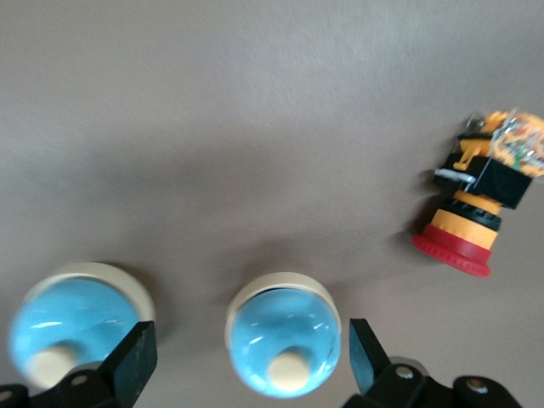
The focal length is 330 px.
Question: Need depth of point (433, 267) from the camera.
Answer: I'd say 0.191 meters.

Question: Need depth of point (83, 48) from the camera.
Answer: I'd say 0.151 meters.

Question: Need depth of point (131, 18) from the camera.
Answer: I'd say 0.149 meters.

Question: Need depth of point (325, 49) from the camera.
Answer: I'd say 0.157 meters.

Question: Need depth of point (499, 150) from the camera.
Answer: I'd say 0.145 meters.

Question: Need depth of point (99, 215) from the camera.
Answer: I'd say 0.172 meters.

